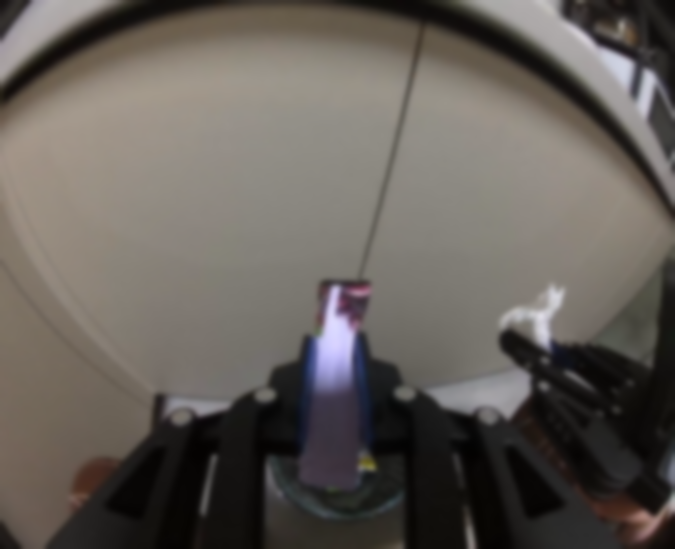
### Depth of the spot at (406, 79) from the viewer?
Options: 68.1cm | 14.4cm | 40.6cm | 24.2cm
14.4cm

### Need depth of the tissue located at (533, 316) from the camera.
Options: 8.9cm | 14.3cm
14.3cm

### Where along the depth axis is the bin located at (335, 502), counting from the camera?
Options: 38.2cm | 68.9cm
38.2cm

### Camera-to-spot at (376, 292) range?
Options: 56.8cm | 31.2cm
31.2cm

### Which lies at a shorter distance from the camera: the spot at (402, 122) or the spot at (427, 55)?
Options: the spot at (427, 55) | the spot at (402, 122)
the spot at (427, 55)

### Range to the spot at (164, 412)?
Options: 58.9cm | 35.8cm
58.9cm

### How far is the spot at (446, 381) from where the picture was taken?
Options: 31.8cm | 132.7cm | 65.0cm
65.0cm

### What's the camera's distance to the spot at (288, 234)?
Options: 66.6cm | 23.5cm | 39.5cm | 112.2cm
23.5cm

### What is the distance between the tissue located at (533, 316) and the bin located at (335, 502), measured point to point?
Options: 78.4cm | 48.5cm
48.5cm

